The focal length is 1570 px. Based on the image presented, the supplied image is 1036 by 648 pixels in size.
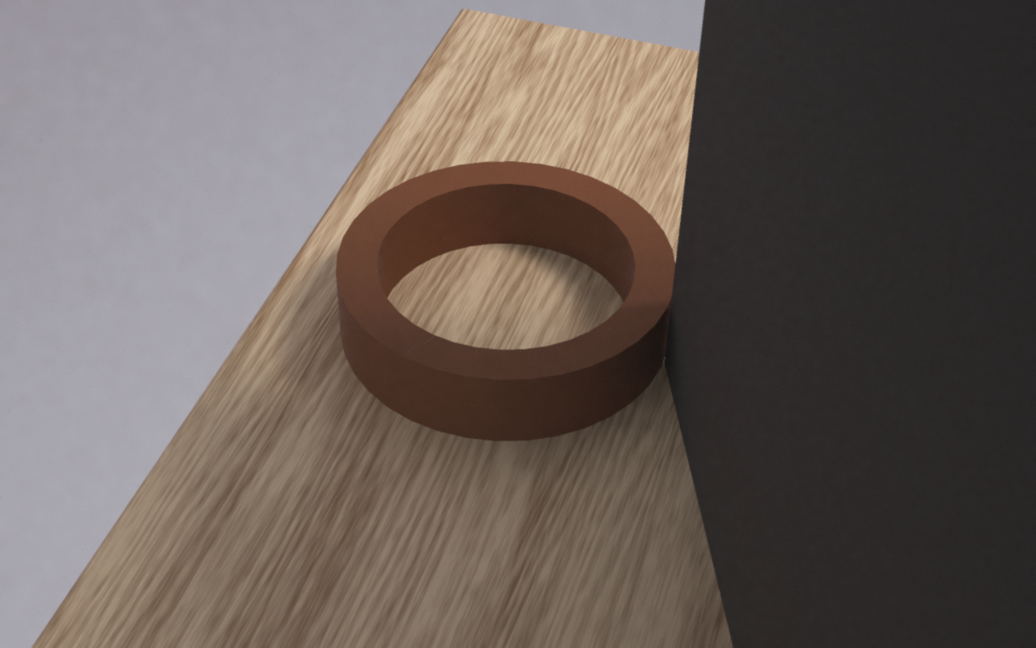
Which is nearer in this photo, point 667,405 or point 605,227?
point 667,405

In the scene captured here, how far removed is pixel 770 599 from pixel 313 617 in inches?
4.61

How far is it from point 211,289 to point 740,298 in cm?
141.6

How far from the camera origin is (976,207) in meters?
0.216

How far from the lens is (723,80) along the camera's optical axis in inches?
14.46

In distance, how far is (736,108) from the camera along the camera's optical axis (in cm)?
35.6

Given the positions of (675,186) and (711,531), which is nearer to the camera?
(711,531)

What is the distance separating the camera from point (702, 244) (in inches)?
15.77

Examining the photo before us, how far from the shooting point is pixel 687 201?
41.8 centimetres

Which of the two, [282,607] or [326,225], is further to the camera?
[326,225]

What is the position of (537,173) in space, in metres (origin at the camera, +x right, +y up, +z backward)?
(0.006, 0.047, -0.493)

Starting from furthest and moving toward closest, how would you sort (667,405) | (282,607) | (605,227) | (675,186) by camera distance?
(675,186) > (605,227) > (667,405) > (282,607)

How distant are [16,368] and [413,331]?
1.285 m

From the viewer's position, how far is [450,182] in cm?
48.9

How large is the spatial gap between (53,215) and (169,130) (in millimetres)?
204

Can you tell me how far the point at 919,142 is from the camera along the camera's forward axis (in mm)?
238

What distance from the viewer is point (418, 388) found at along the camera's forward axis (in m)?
0.435

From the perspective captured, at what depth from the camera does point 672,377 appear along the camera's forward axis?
17.80 inches

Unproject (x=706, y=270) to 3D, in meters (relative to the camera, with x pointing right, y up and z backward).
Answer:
(0.048, 0.014, -0.398)

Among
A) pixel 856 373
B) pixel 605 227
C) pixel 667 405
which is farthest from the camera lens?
pixel 605 227

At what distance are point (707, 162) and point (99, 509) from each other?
1.201m

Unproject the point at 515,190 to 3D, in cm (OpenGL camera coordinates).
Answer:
(-0.1, 4.2, -49.1)
